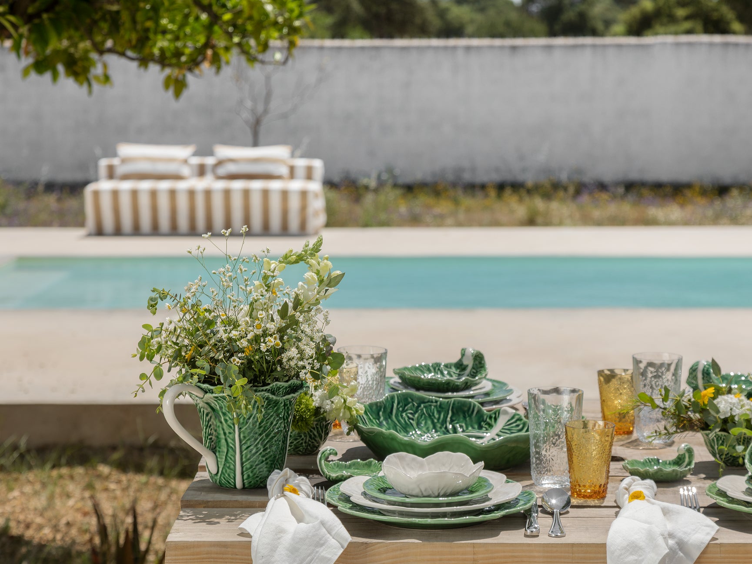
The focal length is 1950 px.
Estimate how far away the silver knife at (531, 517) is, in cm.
274.7
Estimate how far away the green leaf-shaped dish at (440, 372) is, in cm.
345.3
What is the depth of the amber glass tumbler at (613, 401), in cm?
326.5
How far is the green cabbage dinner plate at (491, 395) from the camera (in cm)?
342.2
